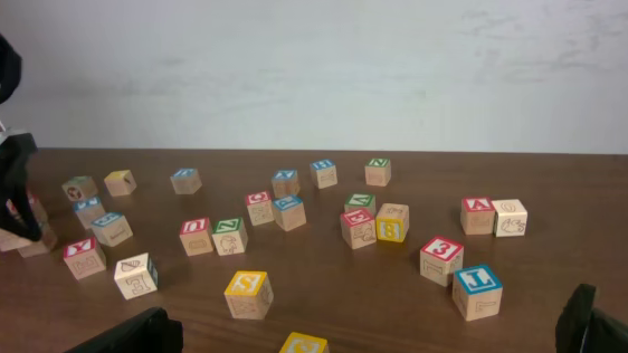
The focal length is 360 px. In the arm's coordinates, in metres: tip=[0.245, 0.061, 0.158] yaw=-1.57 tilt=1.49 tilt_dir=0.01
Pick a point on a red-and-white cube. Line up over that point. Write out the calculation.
Red-and-white cube: pixel (441, 253)
Where the gripper would land: below the picture
Gap right in the picture ≈ 0.069 m
Gap up in the picture ≈ 0.204 m
Picture right, in the arm's axes = (cos(yaw), sin(yaw)) = (cos(-1.57), sin(-1.57)) = (0.001, -1.000)
Picture up, in the arm's axes = (-sin(yaw), cos(yaw)) = (1.000, 0.001)
Move = gap right × picture right + gap up × picture up = 0.069 × (0.001, -1.000) + 0.204 × (1.000, 0.001) = (0.204, -0.069) m
New position = tip + move = (0.245, 0.061) + (0.204, -0.069) = (0.449, -0.008) m
Distance to move = √(0.204² + (-0.069)²) = 0.215 m
Lined up before the move (within 0.02 m)? 0.215 ≥ 0.02, so no
